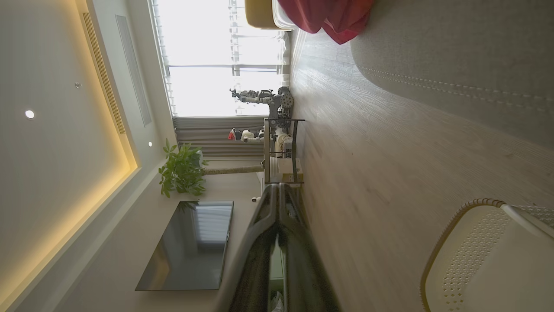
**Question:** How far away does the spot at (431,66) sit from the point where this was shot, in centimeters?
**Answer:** 16.8 cm.

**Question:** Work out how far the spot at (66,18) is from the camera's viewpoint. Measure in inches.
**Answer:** 96.4 in.

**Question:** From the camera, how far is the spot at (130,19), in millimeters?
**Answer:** 3321 mm.

